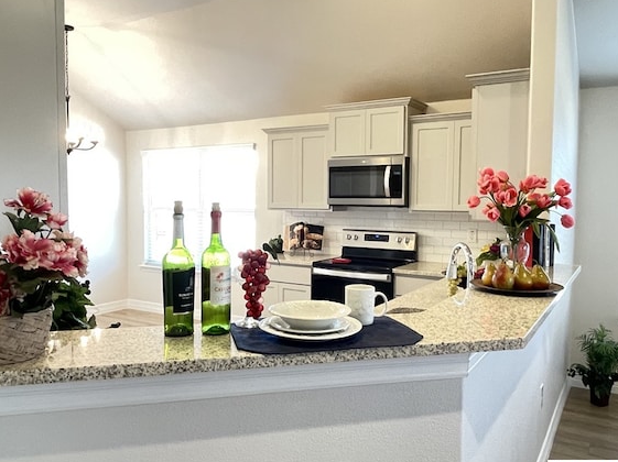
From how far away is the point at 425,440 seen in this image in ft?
4.31

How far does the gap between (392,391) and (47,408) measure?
84 centimetres

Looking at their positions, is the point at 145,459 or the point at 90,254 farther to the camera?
the point at 90,254

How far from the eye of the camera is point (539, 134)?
8.16 feet

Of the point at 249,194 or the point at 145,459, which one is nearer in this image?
the point at 145,459

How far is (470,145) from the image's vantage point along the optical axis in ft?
12.8

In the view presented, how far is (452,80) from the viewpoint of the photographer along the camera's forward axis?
4098mm

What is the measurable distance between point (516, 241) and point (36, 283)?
1.83 metres

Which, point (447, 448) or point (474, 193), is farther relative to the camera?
point (474, 193)

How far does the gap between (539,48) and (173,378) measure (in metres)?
2.38

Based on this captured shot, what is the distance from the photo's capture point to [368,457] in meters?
1.29

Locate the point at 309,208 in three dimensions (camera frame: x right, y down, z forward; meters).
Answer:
(0.00, -0.23, 4.82)

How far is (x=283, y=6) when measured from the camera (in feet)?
12.3

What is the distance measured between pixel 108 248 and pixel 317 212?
3005 millimetres

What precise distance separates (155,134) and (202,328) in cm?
550

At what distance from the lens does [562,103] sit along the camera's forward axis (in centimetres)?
276

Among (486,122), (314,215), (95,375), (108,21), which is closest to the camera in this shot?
(95,375)

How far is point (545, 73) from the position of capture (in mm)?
2437

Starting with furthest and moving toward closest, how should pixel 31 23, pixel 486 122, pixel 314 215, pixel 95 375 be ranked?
pixel 314 215
pixel 486 122
pixel 31 23
pixel 95 375

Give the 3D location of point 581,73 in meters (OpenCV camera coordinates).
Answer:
(2.10, -1.22, 3.73)

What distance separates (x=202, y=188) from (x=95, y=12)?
2.41 metres

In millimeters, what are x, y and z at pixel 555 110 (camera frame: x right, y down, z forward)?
(1273, -623, 2494)

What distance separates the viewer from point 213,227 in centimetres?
121
